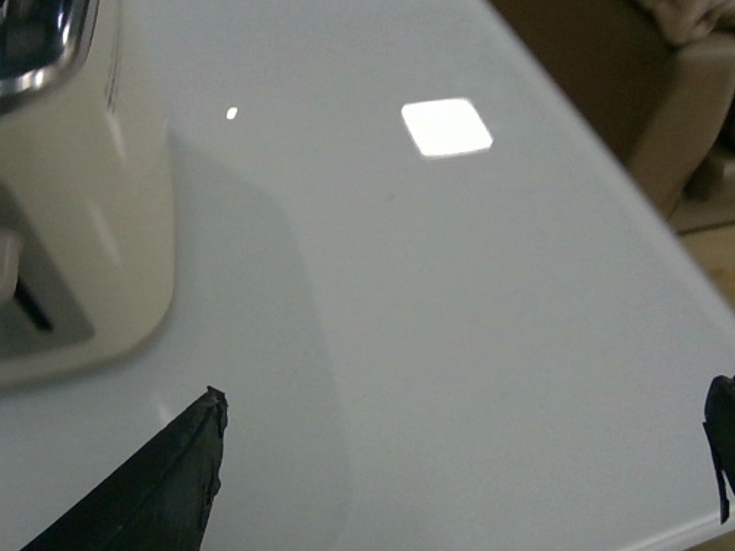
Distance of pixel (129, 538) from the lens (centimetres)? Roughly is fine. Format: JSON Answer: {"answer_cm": 7}
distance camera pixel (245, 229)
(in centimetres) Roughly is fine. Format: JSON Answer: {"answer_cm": 42}
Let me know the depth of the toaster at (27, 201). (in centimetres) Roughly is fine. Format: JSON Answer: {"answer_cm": 22}
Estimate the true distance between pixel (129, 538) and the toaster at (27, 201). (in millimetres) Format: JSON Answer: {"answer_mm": 184}
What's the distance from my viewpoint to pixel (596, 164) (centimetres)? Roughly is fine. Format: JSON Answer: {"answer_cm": 48}
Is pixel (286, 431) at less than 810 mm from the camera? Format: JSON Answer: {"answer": true}
